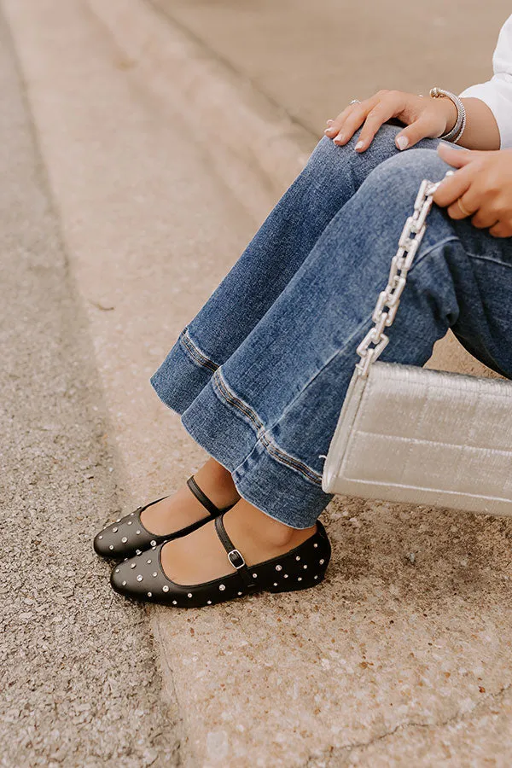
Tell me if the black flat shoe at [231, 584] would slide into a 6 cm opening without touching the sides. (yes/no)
No
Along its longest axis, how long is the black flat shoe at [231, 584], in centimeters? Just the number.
23.5
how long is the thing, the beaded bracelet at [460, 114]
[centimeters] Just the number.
6.0
